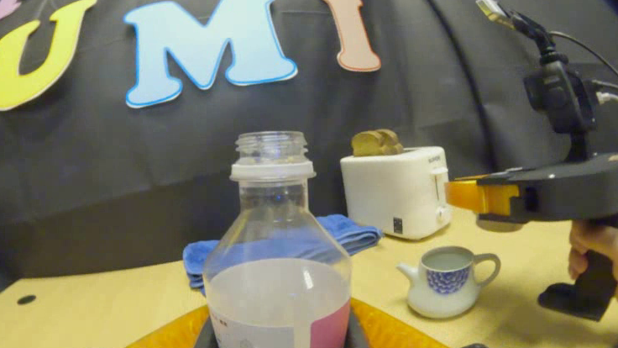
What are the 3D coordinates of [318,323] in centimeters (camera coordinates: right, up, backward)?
(0.5, -6.4, -8.7)

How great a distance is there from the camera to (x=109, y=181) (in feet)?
1.502

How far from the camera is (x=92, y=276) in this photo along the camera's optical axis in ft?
1.363

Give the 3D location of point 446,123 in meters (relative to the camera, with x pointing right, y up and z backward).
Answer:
(0.413, 0.173, -0.716)

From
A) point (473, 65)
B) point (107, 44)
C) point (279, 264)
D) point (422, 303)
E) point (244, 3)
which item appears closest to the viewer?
point (279, 264)

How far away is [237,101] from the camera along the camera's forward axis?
542mm

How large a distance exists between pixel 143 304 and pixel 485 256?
19.31 inches

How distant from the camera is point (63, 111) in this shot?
41.1 cm

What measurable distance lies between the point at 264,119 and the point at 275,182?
1.592ft

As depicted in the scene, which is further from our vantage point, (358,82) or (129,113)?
(358,82)

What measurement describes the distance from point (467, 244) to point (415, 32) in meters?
0.705

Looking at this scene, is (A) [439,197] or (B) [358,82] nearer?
(A) [439,197]

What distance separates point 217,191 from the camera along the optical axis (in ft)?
1.744

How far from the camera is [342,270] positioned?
10.1cm

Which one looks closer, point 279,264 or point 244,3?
point 279,264

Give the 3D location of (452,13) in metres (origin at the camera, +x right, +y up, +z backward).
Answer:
(0.517, 0.627, -0.667)

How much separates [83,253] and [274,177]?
63.2cm

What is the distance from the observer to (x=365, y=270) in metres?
0.402

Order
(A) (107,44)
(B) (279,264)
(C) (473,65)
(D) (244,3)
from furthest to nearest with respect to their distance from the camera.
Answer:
1. (C) (473,65)
2. (D) (244,3)
3. (A) (107,44)
4. (B) (279,264)

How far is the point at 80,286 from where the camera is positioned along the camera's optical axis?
0.362 meters

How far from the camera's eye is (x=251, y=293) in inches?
3.37

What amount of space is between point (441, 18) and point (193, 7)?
802 millimetres

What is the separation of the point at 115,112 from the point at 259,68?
340mm
